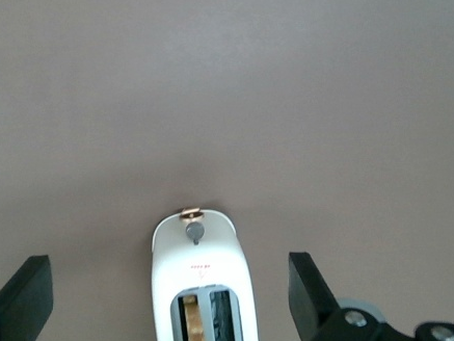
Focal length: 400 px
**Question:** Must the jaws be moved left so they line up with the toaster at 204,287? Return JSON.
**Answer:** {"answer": false}

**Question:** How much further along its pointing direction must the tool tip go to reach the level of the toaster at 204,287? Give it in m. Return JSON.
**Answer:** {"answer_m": 0.33}

